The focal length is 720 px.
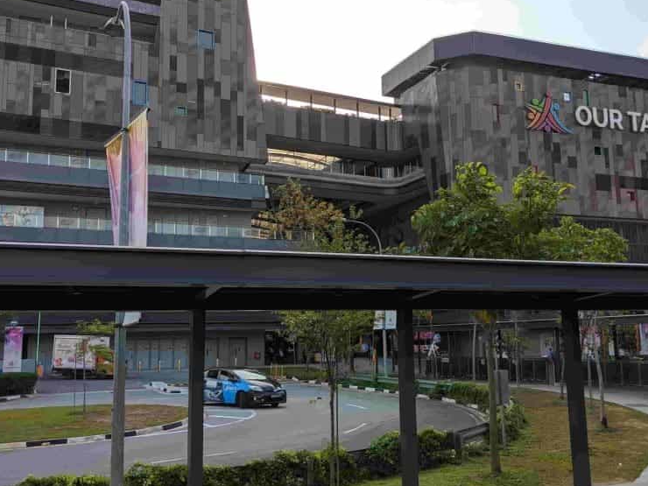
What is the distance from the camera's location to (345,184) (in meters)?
70.0

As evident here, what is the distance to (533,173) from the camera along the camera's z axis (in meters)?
18.1

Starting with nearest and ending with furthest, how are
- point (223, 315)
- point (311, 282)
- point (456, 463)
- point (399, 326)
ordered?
point (311, 282), point (399, 326), point (456, 463), point (223, 315)

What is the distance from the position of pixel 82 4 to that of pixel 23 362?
89.1 feet

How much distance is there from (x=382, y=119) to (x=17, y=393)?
44892mm

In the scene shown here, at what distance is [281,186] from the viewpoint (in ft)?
174

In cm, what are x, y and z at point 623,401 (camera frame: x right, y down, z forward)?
(1342, 711, 3229)

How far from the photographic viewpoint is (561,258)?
1891 centimetres

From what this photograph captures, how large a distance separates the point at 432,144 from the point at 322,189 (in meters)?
11.7

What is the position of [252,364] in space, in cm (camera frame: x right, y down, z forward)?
(-624, 1065, 6381)

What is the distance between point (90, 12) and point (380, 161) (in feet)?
109

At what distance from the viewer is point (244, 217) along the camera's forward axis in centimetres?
5931

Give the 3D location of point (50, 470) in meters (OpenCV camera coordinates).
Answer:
(-6.49, 5.40, 17.47)

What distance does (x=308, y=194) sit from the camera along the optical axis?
2386 inches

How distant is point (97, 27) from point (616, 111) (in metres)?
49.1

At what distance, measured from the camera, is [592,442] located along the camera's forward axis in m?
20.6

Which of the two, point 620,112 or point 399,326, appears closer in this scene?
point 399,326

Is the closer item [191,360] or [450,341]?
[191,360]

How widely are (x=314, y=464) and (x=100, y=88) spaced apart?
45.9 meters

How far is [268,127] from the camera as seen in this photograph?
66.8 meters

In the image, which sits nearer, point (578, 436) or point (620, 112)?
point (578, 436)

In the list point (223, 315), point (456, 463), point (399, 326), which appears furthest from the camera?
point (223, 315)

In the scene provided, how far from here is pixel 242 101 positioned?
58981mm
